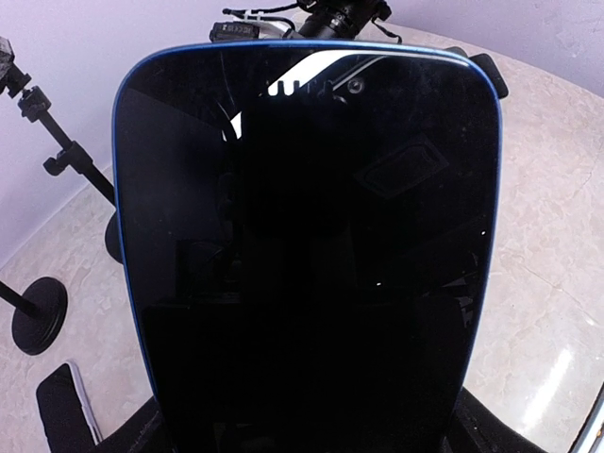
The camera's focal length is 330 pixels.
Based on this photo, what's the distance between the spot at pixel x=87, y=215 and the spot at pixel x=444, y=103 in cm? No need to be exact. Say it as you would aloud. Fifty-three centimetres.
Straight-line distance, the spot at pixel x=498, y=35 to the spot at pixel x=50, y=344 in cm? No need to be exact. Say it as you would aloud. Ninety-four centimetres.
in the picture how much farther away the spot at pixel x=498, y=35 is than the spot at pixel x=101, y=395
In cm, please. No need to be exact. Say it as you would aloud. Twenty-seven centimetres.
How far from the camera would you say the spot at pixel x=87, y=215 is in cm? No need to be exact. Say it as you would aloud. Forty-four centimetres.
